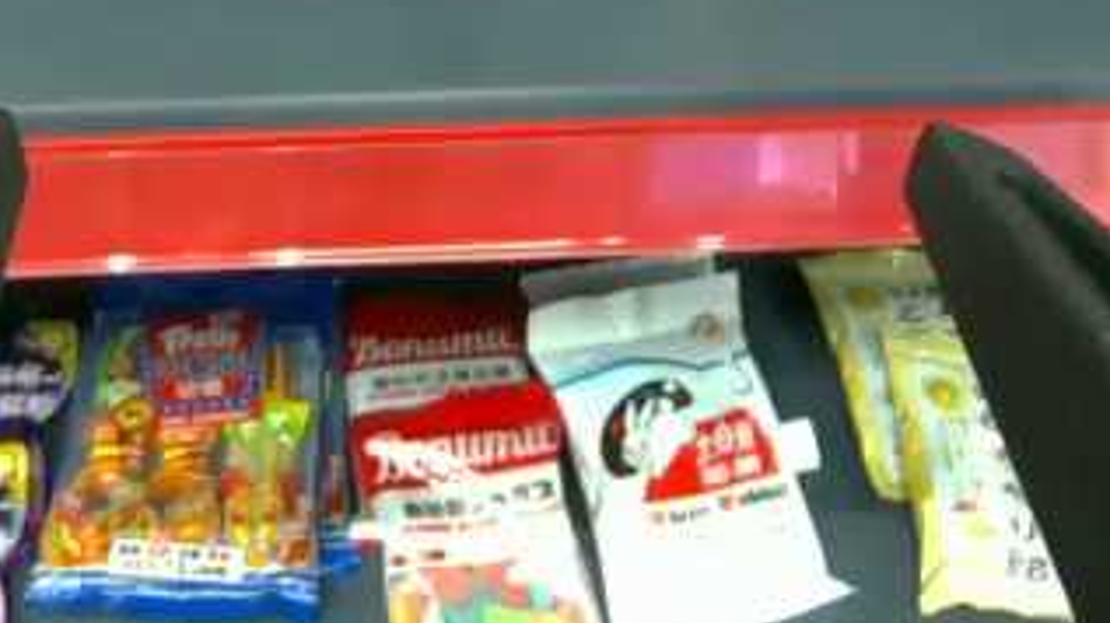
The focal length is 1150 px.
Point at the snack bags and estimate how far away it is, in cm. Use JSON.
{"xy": [425, 488], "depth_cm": 67.0}
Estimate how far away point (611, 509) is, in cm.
67.0
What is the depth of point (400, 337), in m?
0.773
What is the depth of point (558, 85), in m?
0.332
